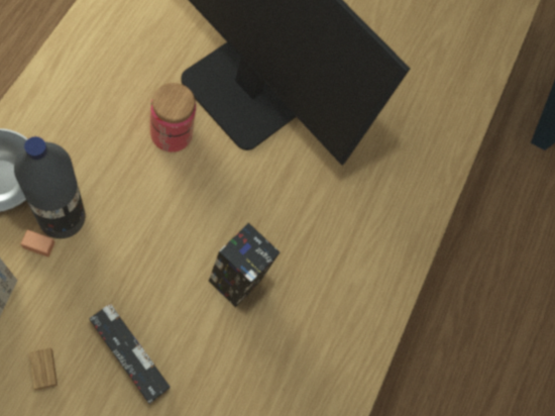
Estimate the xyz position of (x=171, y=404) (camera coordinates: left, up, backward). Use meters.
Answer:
(0.183, -0.341, -1.141)

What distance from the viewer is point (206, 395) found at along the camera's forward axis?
1157mm

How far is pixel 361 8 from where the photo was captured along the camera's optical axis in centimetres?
150.0

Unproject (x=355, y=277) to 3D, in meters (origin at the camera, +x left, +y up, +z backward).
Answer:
(-0.148, -0.134, -1.282)

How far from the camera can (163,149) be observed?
4.220 ft

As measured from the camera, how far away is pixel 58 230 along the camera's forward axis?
1154 millimetres

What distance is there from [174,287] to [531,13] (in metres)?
1.04

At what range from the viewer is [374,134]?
1.40 m

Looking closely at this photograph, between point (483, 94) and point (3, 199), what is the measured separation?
40.12 inches

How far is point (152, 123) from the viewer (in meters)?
1.23

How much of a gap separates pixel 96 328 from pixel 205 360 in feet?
0.66

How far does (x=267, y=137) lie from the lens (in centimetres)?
133.9

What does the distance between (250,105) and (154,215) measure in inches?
12.00

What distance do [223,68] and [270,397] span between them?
662 millimetres

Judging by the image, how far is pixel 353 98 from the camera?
106.2 centimetres

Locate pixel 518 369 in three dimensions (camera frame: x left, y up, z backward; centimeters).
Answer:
(-76.2, -51.3, -215.9)

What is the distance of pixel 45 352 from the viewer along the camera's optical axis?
3.637 ft
